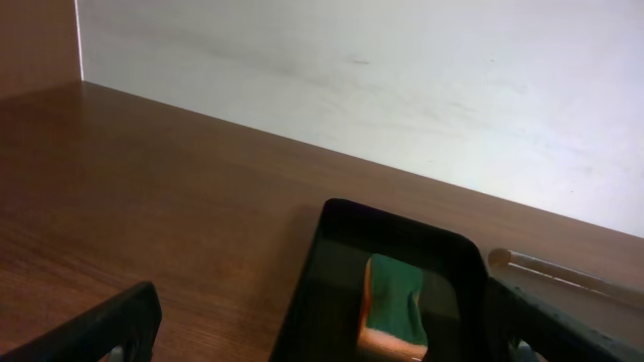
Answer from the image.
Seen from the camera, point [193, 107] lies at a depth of 64.6 cm.
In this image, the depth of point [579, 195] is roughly 60.8 cm.
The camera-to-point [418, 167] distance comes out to 63.1 cm.
